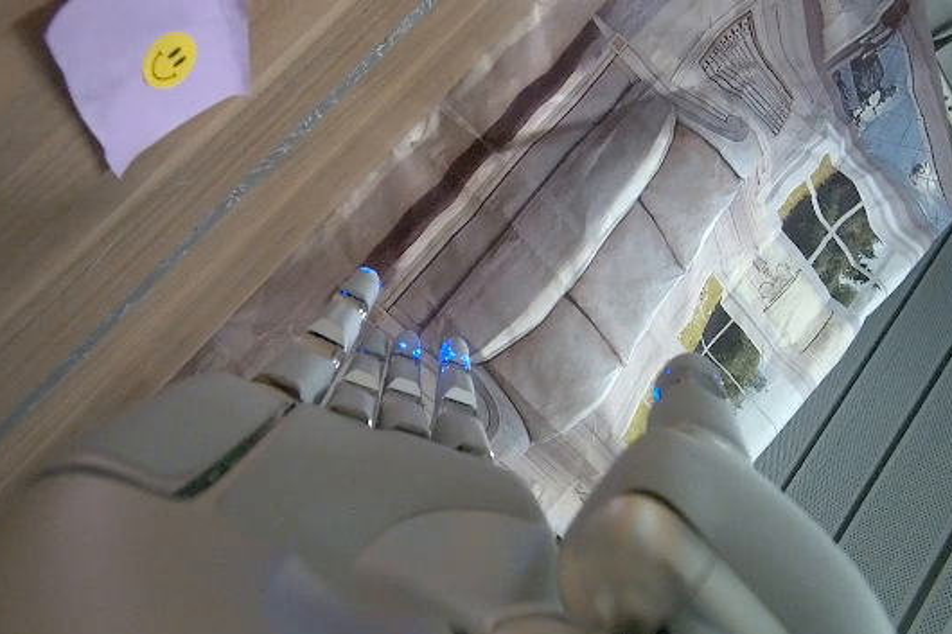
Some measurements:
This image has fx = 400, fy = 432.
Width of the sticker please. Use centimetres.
1.9 centimetres

